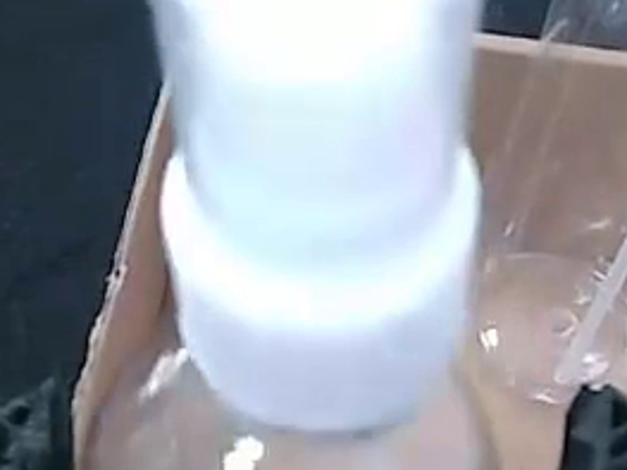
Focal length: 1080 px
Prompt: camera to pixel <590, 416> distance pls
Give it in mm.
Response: around 121 millimeters

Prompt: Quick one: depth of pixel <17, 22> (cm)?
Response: around 29.9 centimeters

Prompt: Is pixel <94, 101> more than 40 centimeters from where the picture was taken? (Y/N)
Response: N

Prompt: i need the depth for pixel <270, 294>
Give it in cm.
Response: around 9.6 centimeters

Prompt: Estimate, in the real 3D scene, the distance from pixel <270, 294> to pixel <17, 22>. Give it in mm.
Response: around 228 millimeters

